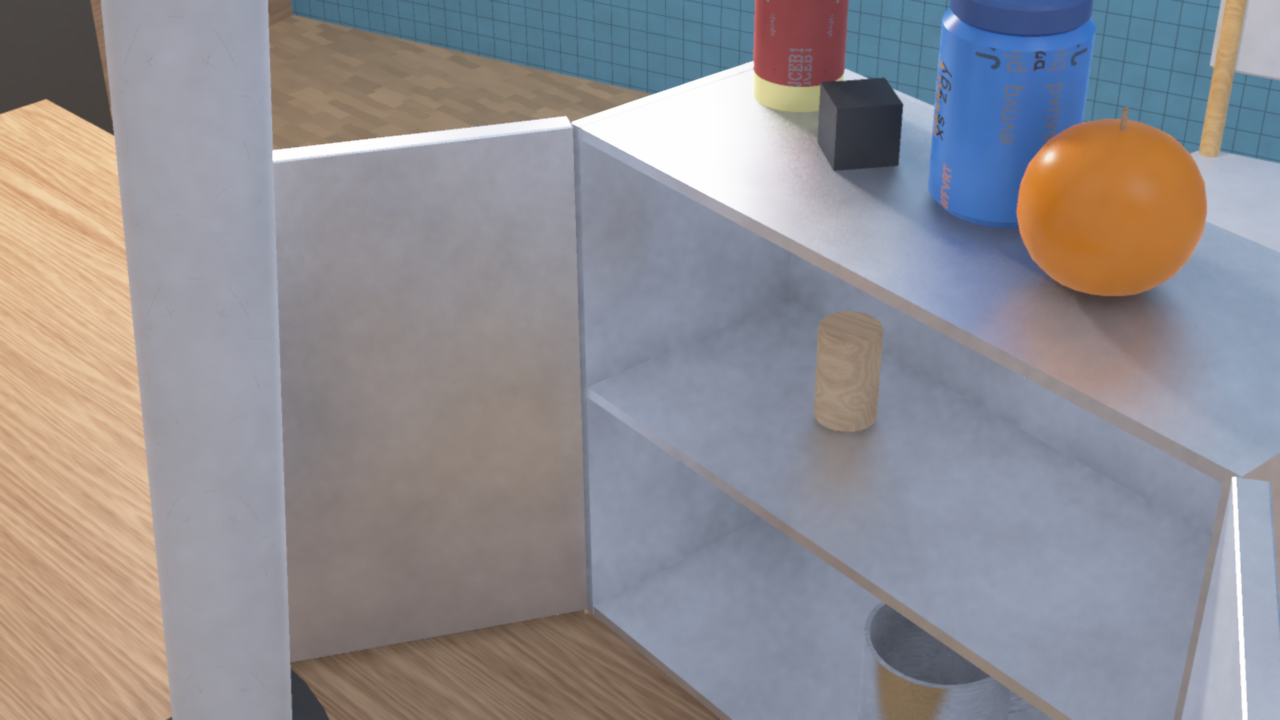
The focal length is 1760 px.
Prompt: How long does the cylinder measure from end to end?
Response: 7 centimetres

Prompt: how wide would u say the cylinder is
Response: 4 centimetres

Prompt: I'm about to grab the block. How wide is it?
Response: 4 centimetres

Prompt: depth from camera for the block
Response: 90 centimetres

